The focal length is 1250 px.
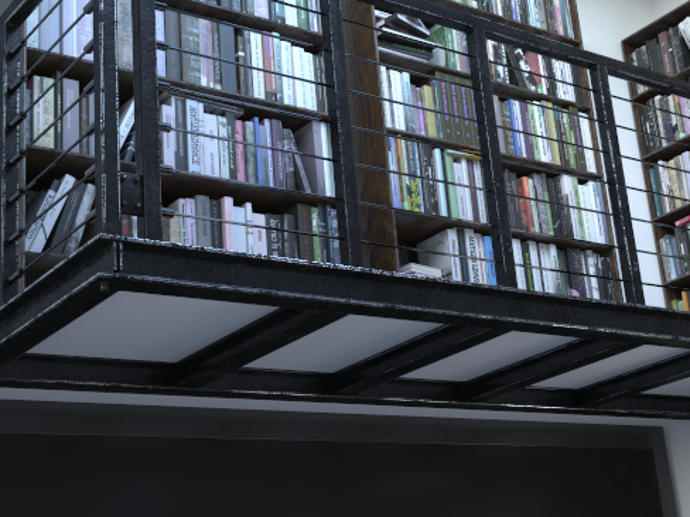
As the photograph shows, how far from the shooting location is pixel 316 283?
2.97 metres

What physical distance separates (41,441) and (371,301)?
3.72 ft

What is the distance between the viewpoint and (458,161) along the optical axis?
431 centimetres

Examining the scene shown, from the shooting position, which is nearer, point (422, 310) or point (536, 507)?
point (422, 310)

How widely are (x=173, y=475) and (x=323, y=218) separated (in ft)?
2.89

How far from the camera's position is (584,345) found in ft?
12.6

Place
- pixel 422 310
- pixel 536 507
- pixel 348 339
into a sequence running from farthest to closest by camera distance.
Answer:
pixel 536 507
pixel 348 339
pixel 422 310

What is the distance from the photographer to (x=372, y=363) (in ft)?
12.6

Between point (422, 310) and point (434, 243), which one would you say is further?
point (434, 243)

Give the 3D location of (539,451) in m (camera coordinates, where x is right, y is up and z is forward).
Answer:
(0.72, -0.72, 4.62)

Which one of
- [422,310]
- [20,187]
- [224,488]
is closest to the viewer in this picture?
[422,310]

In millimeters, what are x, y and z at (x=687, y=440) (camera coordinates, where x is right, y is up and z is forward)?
(1384, -738, 4974)

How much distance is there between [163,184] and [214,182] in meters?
0.14

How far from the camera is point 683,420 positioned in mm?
4959

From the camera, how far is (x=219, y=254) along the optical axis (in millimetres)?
2819

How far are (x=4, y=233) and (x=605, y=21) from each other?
3.20 meters

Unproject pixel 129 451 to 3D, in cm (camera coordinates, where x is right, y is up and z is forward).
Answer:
(-61, -55, 372)

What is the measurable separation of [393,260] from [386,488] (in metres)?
0.78

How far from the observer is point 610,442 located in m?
4.84

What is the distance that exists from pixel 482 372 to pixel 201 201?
1.13 m

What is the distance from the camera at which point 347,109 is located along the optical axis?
10.4ft

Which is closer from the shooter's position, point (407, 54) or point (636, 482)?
point (407, 54)

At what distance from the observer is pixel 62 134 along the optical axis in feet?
11.4
